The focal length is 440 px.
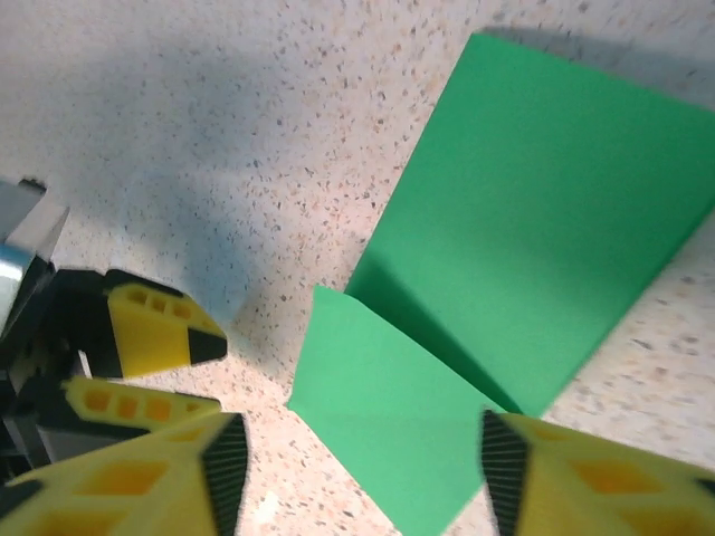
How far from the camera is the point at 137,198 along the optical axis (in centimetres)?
31.7

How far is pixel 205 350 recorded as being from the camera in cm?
23.2

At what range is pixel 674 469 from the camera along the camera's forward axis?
0.214 ft

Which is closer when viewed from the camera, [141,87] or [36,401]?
[36,401]

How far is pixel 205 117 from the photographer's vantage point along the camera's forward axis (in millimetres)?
262

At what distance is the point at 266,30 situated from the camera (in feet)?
0.741

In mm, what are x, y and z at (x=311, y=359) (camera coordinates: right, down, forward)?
(-21, 38, 194)

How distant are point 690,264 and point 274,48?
0.204m

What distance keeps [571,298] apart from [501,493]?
81 millimetres

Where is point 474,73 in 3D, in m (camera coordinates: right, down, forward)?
(0.042, -0.073, 0.159)

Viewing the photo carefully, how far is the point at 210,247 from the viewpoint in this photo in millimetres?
266

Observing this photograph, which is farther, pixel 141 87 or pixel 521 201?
pixel 141 87

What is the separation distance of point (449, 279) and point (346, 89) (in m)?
0.098

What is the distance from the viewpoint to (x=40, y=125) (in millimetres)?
427

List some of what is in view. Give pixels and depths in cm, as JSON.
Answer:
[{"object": "paper", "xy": [536, 223], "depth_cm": 15.0}]

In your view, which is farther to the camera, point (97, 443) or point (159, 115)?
point (159, 115)

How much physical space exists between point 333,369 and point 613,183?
12.6cm

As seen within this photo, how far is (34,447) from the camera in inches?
6.45
